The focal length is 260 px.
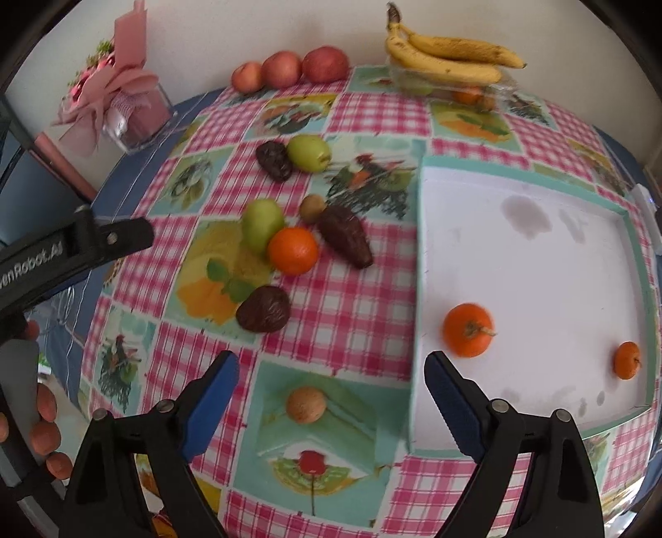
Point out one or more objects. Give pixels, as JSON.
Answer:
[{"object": "clear container", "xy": [451, 85]}]

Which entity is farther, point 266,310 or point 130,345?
point 130,345

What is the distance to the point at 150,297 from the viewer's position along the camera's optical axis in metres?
0.226

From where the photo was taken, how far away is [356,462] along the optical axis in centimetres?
14.2

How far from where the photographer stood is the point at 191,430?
6.2cm

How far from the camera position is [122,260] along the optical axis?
262 millimetres

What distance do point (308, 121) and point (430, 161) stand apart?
0.575 feet

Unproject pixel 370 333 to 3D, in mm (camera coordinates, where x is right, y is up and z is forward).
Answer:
(29, -35, 176)

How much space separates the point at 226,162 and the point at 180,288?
171mm

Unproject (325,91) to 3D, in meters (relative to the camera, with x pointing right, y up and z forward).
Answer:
(-0.008, 0.299, 0.312)

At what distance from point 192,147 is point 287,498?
456 millimetres

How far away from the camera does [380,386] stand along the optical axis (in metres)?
0.161

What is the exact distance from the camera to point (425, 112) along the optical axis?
248mm

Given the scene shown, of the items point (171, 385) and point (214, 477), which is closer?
point (214, 477)

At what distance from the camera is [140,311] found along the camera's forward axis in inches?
8.81

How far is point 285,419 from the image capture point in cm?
16.2

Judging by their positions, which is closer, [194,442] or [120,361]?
[194,442]

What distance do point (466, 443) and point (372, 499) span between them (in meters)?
0.116
